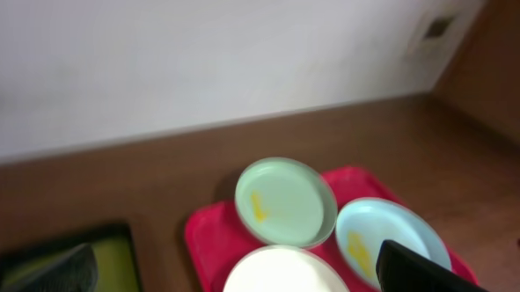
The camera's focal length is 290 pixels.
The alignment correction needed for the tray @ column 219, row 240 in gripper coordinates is 3.2cm to the left and 25.9cm down.
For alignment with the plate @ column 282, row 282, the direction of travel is right.
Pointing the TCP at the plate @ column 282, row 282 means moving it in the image down.
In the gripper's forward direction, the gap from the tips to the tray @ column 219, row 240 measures 29.4cm.
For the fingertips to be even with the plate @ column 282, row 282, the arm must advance 23.3cm.
